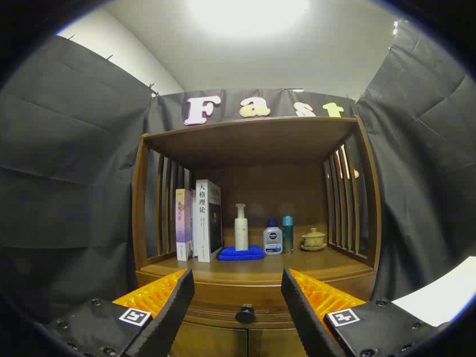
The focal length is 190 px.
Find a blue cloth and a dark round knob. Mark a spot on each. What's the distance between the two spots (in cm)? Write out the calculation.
Blue cloth: pixel (254, 253), depth: about 52.2 cm
Dark round knob: pixel (244, 315), depth: about 27.9 cm
Difference in the image plane: about 7.1 cm
Depth difference = 52.2 - 27.9 = 24.3 cm
Distance = sqrt(difference in the image plane^2 + depth difference^2) = sqrt(7.1^2 + 24.3^2) = 25.3 cm
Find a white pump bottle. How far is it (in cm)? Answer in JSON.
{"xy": [239, 223], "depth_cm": 59.1}
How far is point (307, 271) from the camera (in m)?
0.379
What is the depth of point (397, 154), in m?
0.903
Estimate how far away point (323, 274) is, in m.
0.338
